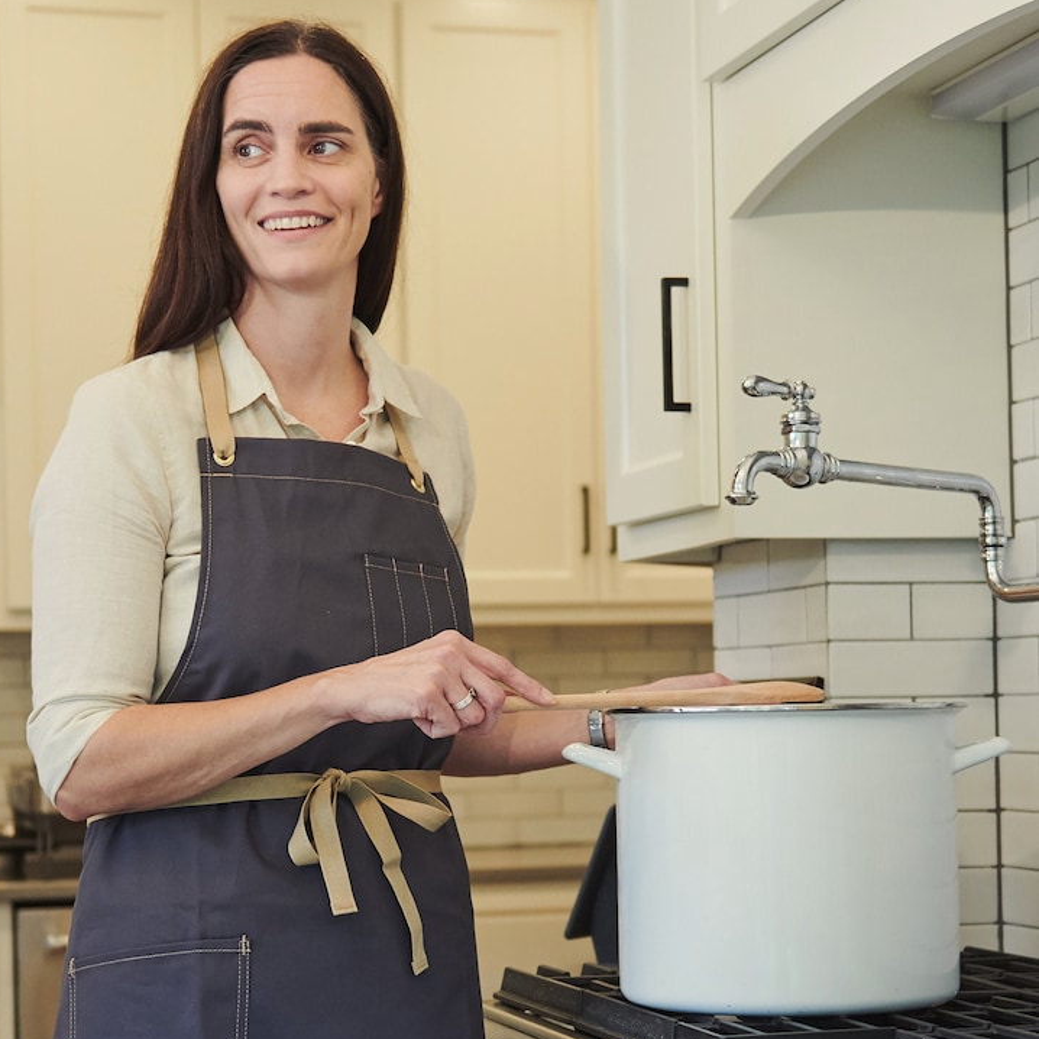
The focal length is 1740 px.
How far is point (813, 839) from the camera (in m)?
1.316
